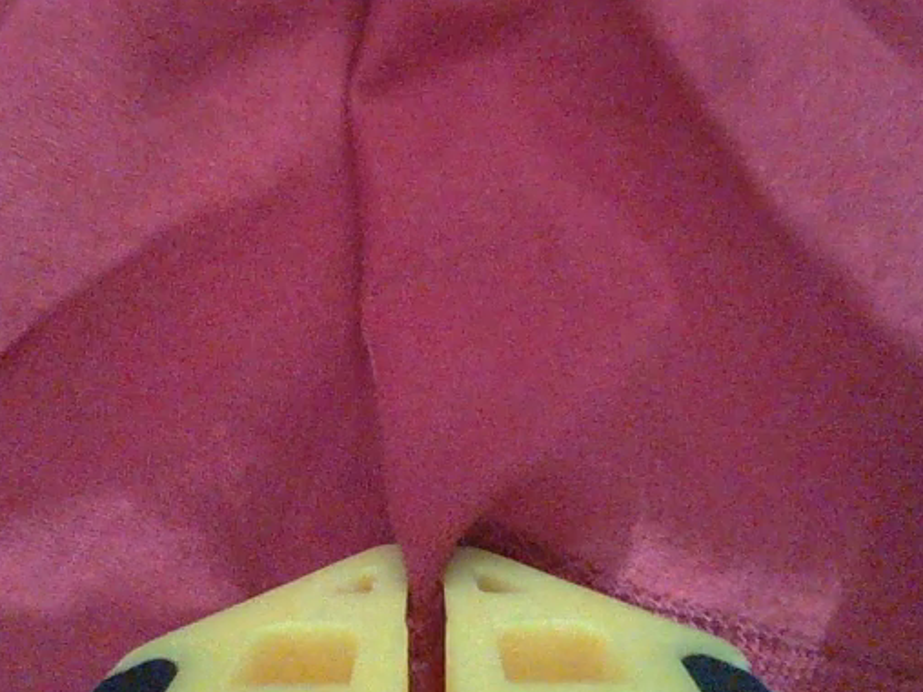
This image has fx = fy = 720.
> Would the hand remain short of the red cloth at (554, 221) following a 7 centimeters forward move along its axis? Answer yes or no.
No
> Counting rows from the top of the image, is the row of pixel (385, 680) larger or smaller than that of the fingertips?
The row number is larger for pixel (385, 680).
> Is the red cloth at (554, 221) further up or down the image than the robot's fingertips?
The red cloth at (554, 221) is further up in the image.
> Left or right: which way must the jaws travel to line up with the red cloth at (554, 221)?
Right, that's it.
